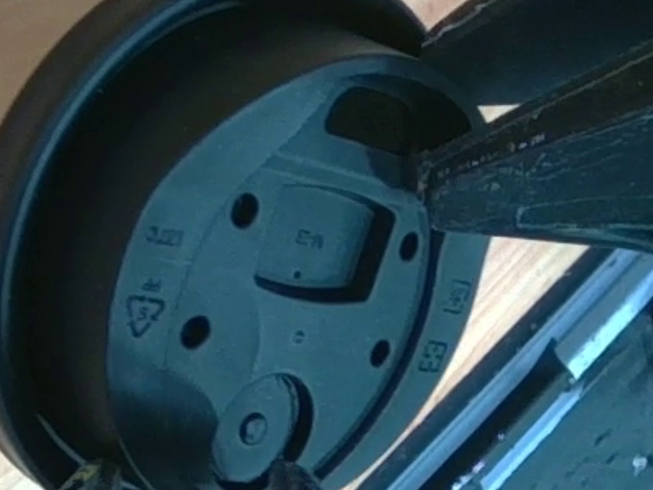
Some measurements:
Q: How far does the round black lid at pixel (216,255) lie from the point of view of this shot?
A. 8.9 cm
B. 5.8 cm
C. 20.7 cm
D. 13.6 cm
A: D.
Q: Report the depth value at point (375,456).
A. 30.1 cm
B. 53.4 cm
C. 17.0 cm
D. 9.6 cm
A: C.
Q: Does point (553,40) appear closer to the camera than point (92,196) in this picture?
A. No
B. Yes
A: A.
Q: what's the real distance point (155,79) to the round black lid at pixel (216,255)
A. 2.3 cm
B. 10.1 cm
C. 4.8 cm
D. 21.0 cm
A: A.
